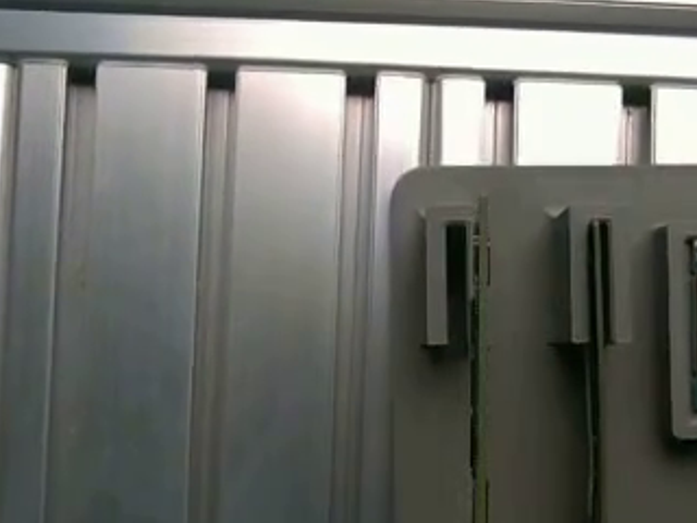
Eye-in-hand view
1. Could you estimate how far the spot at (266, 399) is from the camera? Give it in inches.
9.4 inches, roughly.
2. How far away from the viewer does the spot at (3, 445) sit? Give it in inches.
9.6 inches from the camera.
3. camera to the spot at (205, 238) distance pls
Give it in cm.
Close to 24.7 centimetres.
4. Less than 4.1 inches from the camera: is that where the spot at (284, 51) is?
Nope.
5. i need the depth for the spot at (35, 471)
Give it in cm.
Roughly 24.3 centimetres.
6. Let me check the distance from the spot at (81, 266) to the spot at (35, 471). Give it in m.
I get 0.058 metres.
